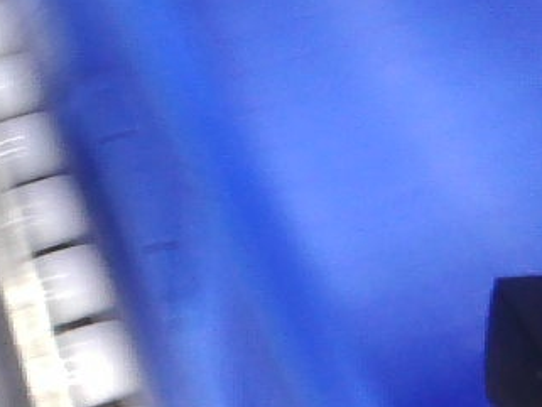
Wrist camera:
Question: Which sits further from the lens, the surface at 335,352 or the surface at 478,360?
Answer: the surface at 478,360

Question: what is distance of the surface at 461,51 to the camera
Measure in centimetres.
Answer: 42.3 cm

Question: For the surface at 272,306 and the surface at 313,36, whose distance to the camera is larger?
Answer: the surface at 313,36

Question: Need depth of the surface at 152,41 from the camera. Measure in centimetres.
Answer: 18.6 cm

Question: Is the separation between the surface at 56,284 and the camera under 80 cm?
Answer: yes

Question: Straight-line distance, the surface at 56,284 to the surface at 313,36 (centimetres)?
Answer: 17.1 cm

